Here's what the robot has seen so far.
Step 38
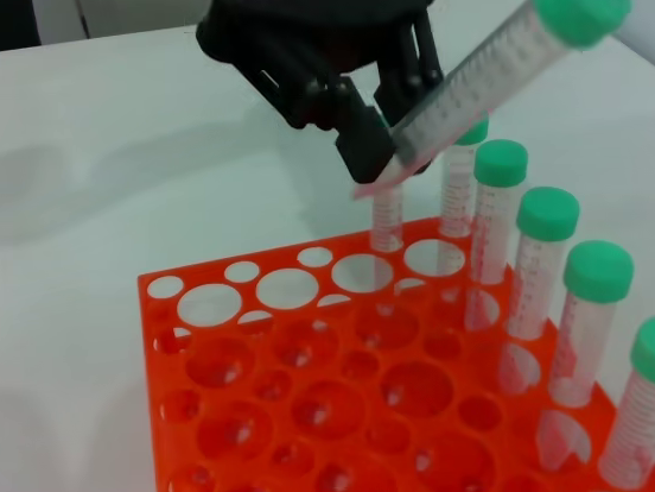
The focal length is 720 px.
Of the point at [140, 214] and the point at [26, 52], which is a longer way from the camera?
The point at [26, 52].
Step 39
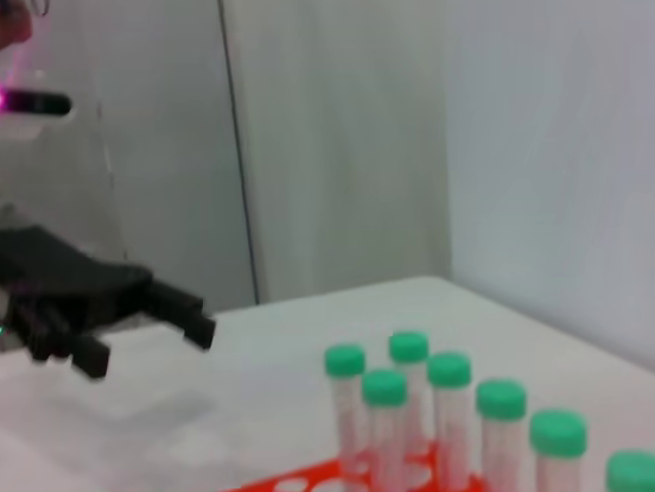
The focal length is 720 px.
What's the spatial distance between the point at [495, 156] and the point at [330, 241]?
0.609 m.
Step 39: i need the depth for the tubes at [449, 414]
0.350 m.
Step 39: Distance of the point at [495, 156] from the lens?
0.751 m.
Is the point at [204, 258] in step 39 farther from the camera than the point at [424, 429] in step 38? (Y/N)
Y.
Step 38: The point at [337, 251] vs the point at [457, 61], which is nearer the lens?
The point at [337, 251].
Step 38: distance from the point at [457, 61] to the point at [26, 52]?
0.409 m.
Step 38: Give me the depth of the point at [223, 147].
0.554 m.
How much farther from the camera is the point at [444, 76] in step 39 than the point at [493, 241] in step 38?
0.476 m.
